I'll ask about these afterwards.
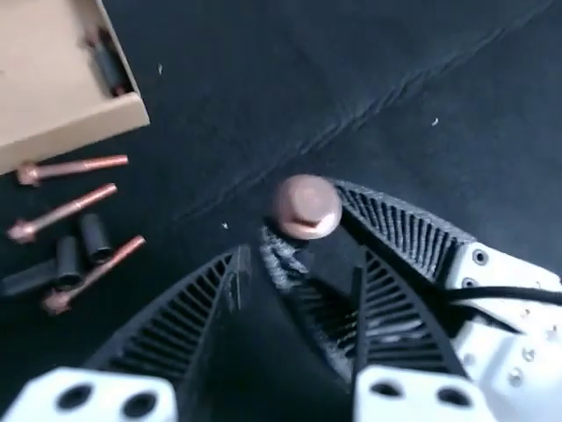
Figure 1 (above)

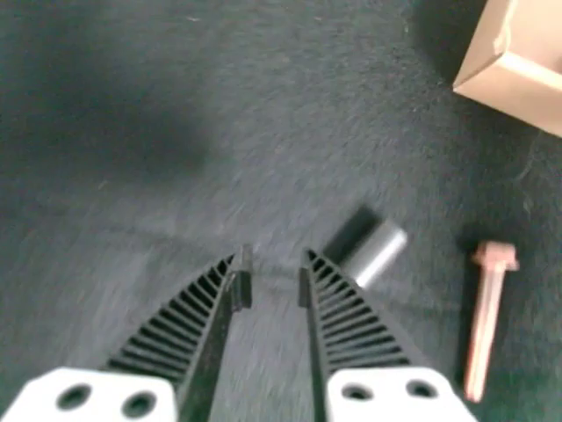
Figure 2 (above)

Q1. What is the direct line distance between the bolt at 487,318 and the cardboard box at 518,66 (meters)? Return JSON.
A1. {"result_m": 0.106}

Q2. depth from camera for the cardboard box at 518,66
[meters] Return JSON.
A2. {"result_m": 0.155}

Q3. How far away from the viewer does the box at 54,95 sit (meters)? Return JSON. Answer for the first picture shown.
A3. {"result_m": 0.319}

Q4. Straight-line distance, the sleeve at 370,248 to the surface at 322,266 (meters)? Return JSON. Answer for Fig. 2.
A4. {"result_m": 0.068}

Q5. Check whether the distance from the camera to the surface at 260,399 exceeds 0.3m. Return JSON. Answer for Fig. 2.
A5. {"result": false}

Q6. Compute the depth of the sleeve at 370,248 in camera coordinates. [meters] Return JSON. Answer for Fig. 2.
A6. {"result_m": 0.183}

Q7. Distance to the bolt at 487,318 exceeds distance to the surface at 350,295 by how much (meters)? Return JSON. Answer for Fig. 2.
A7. {"result_m": 0.070}

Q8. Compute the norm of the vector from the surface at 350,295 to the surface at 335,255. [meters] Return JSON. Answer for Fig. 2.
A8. {"result_m": 0.081}

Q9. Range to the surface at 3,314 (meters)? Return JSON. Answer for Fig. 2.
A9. {"result_m": 0.183}

